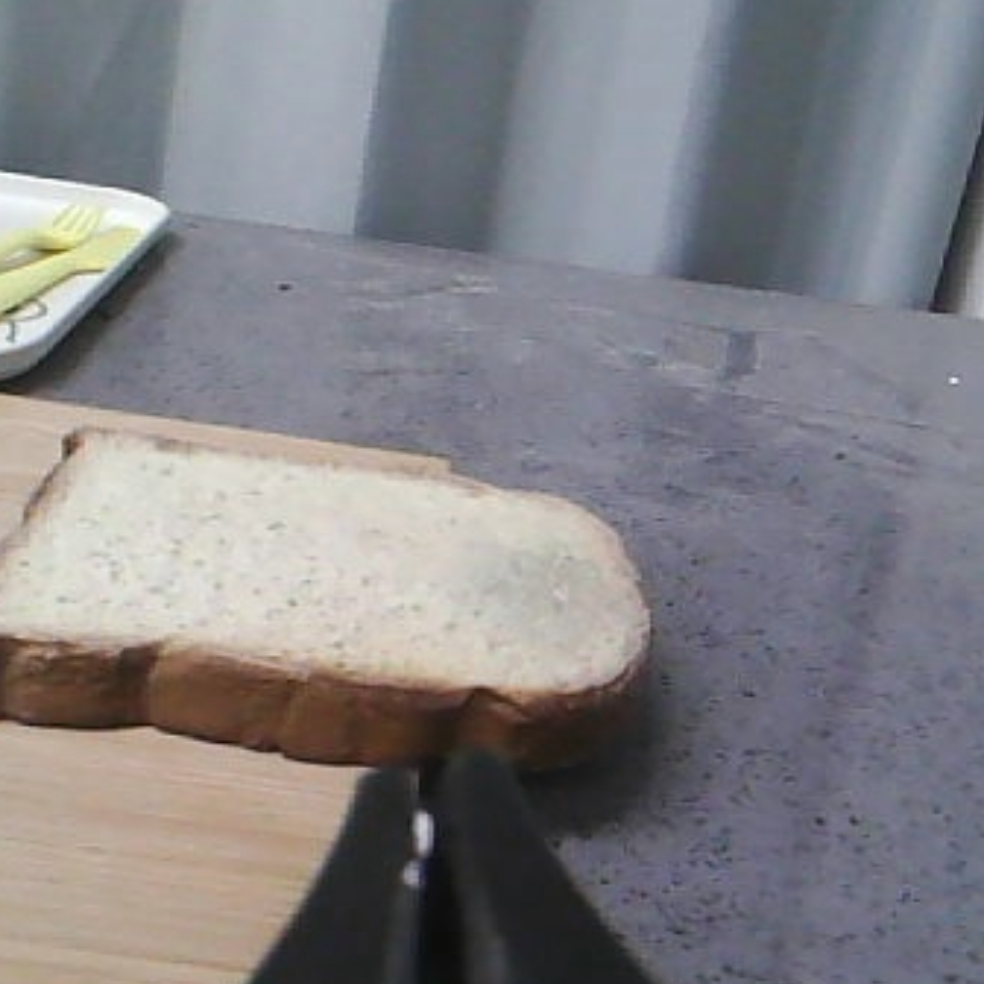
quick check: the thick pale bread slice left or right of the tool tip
left
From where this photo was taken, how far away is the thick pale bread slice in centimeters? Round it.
29
